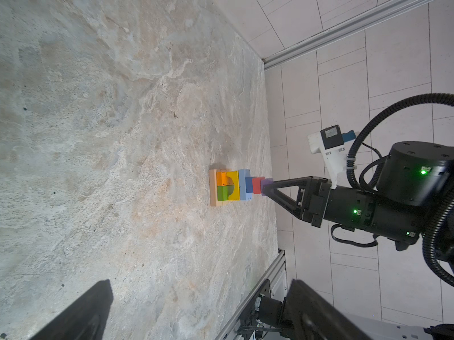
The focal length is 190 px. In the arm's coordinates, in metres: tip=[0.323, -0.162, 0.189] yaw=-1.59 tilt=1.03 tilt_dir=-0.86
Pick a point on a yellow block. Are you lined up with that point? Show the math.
Yellow block: pixel (231, 174)
Spot straight below the gripper: (66, 249)
Gap right in the picture ≈ 0.280 m
Gap up in the picture ≈ 0.109 m
Picture right, in the arm's axes = (cos(yaw), sin(yaw)) = (cos(-1.59), sin(-1.59)) = (-0.019, -1.000)
Picture up, in the arm's axes = (-sin(yaw), cos(yaw)) = (1.000, -0.019)
Move = gap right × picture right + gap up × picture up = 0.280 × (-0.019, -1.000) + 0.109 × (1.000, -0.019) = (0.104, -0.282) m
Target = tip + move = (0.323, -0.162) + (0.104, -0.282) = (0.427, -0.444) m
Distance to move = √(0.104² + (-0.282)²) = 0.301 m
Lined up (within 0.02 m)? 0.301 ≥ 0.02, so no
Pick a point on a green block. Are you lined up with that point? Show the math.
Green block: pixel (225, 190)
Spot straight below the gripper: (66, 249)
Gap right in the picture ≈ 0.276 m
Gap up in the picture ≈ 0.077 m
Picture right, in the arm's axes = (cos(yaw), sin(yaw)) = (cos(-1.59), sin(-1.59)) = (-0.019, -1.000)
Picture up, in the arm's axes = (-sin(yaw), cos(yaw)) = (1.000, -0.019)
Move = gap right × picture right + gap up × picture up = 0.276 × (-0.019, -1.000) + 0.077 × (1.000, -0.019) = (0.072, -0.277) m
Target = tip + move = (0.323, -0.162) + (0.072, -0.277) = (0.395, -0.439) m
Distance to move = √(0.072² + (-0.277)²) = 0.286 m
Lined up (within 0.02 m)? 0.286 ≥ 0.02, so no
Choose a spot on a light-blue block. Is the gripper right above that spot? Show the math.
Light-blue block: pixel (246, 196)
Spot straight below the gripper: (66, 249)
Gap right in the picture ≈ 0.290 m
Gap up in the picture ≈ 0.064 m
Picture right, in the arm's axes = (cos(yaw), sin(yaw)) = (cos(-1.59), sin(-1.59)) = (-0.019, -1.000)
Picture up, in the arm's axes = (-sin(yaw), cos(yaw)) = (1.000, -0.019)
Move = gap right × picture right + gap up × picture up = 0.290 × (-0.019, -1.000) + 0.064 × (1.000, -0.019) = (0.058, -0.291) m
Target = tip + move = (0.323, -0.162) + (0.058, -0.291) = (0.381, -0.453) m
Distance to move = √(0.058² + (-0.291)²) = 0.297 m
Lined up (within 0.02 m)? 0.297 ≥ 0.02, so no
